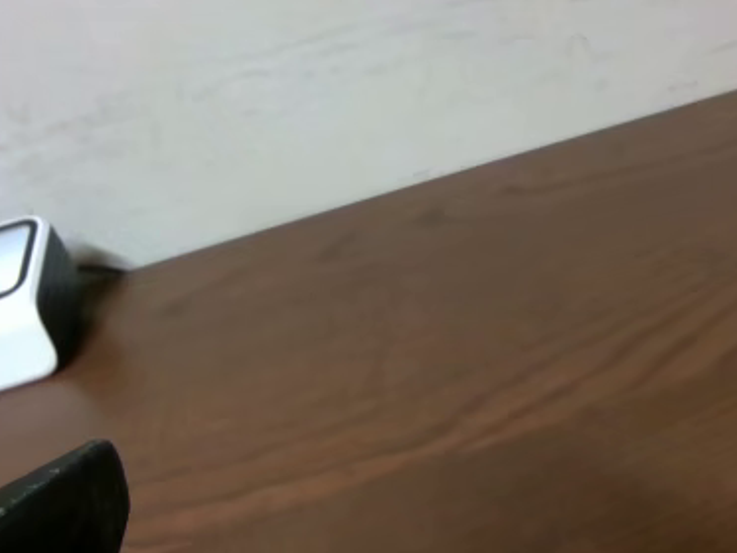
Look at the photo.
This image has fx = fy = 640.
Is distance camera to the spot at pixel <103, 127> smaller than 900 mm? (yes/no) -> Yes.
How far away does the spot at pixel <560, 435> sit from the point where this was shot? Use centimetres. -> About 30.3 cm.
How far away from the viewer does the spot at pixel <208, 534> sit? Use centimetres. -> Approximately 32.0 cm.
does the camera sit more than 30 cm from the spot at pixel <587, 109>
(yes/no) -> Yes.
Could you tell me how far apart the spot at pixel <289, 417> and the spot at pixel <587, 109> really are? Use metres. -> They're about 0.408 m apart.
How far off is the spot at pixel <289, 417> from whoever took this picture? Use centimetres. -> Roughly 37.5 cm.
